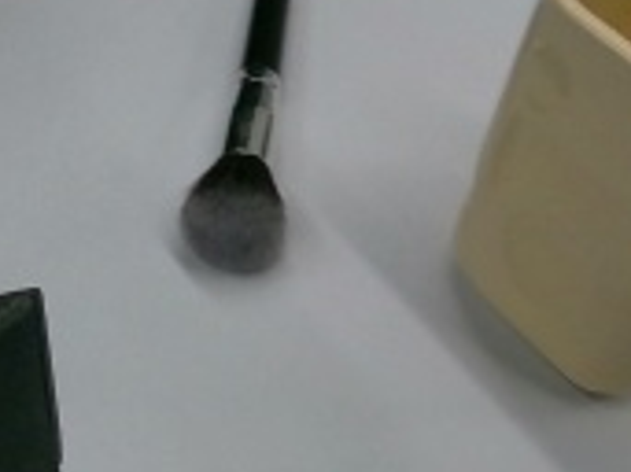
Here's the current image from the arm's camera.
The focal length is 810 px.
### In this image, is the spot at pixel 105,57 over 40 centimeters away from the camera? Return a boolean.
False

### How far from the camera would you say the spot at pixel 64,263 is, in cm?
25.9 centimeters.

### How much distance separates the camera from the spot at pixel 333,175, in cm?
29.8 centimeters.

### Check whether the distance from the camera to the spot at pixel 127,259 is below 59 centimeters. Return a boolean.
True

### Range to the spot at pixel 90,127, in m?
0.301 meters.

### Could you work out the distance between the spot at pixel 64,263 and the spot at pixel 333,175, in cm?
10.0 centimeters.

